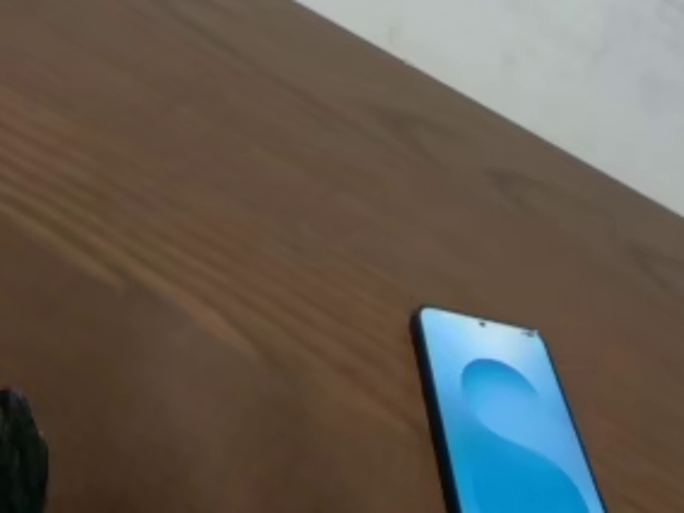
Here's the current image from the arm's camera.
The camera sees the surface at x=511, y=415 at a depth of 34.6cm.
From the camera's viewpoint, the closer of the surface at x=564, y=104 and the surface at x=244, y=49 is the surface at x=244, y=49.
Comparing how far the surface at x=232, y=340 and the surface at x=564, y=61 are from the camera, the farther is the surface at x=564, y=61.
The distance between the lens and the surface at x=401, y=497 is 30.3cm.
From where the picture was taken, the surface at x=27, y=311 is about 29.4cm away.
